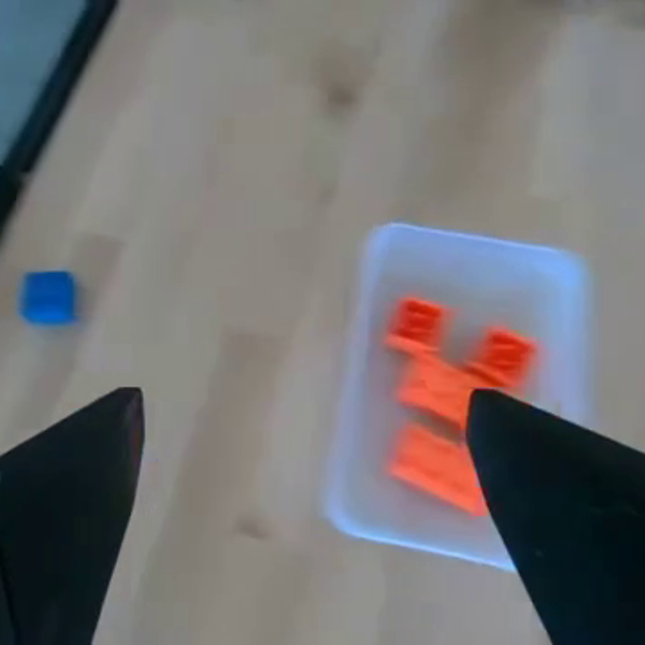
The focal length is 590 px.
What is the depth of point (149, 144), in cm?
46.4
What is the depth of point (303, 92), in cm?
47.6
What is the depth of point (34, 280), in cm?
40.3
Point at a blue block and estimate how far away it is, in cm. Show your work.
Location: (49, 285)
Opposite edges: (20, 298), (74, 298)
Size in the image = 74 - 20 = 54 px
Real size: about 3.7 cm
Depth = focal length * real size / size in the image = 590 * 3.7 / 54 = 40.4 cm
